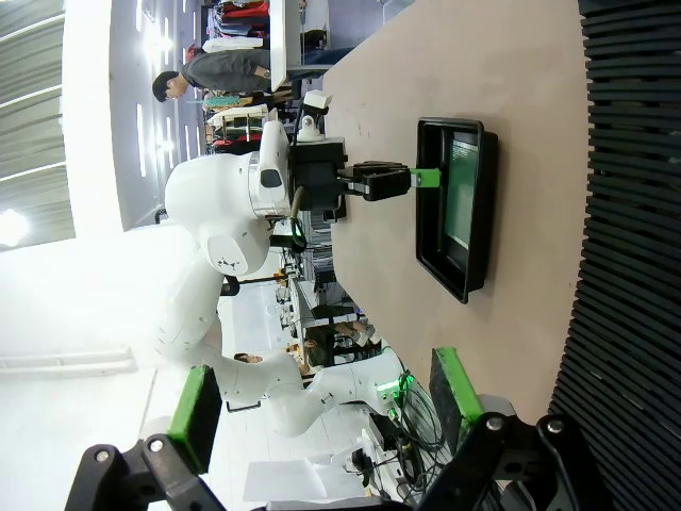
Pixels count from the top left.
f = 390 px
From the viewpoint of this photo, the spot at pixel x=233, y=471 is 9.5 ft away.
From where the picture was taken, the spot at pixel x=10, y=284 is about 11.5 ft away.
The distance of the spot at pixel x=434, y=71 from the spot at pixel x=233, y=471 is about 11.0 ft.
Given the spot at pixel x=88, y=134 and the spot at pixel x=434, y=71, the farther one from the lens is the spot at pixel x=88, y=134.
